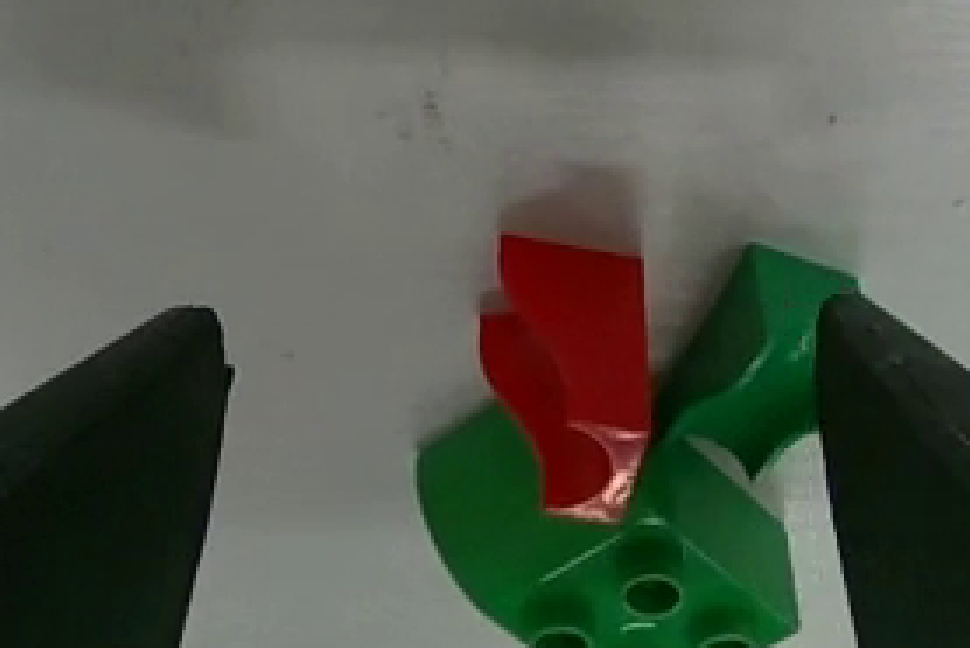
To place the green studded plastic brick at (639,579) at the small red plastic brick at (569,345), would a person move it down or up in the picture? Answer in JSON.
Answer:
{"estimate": "up"}
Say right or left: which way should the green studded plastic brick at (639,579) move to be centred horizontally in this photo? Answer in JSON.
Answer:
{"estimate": "left"}
